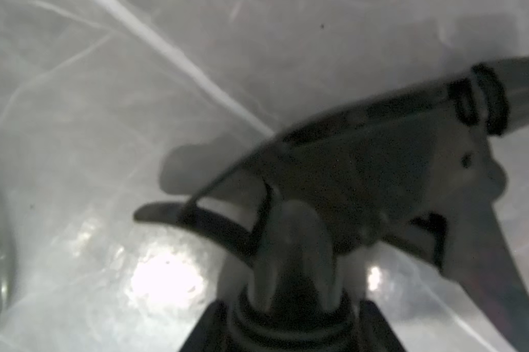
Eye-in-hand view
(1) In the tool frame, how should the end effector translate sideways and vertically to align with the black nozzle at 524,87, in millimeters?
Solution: You'd move 52 mm to the right and 61 mm up.
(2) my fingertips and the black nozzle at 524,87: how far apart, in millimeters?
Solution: It measures 81 mm.
